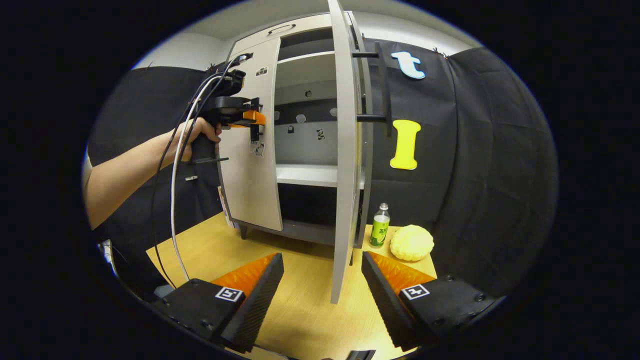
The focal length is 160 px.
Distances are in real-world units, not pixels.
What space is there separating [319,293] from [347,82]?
20.85 inches

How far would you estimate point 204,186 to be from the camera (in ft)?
3.13

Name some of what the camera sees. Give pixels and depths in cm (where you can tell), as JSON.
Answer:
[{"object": "bottle", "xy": [380, 226], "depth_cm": 54.9}, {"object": "table", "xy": [300, 310]}]

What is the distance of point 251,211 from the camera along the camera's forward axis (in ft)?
1.75

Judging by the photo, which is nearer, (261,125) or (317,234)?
(261,125)

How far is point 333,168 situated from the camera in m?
0.62

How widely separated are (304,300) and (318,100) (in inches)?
33.18

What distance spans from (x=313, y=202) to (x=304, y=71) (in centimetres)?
67.2

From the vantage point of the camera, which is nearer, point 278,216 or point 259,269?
point 259,269

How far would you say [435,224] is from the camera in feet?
2.69

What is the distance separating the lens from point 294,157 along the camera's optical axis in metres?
0.74

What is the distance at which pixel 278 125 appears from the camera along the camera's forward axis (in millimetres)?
703

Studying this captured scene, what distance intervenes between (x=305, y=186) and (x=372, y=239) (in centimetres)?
41.1

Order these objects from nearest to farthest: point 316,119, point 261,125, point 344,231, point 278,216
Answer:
point 344,231, point 261,125, point 278,216, point 316,119

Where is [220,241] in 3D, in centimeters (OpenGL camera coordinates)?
(-46.7, -30.3, -58.7)

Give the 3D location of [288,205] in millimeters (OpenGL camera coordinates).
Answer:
(-156, -114, -743)

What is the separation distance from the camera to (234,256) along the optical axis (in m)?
0.51

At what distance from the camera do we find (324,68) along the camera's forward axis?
0.46m
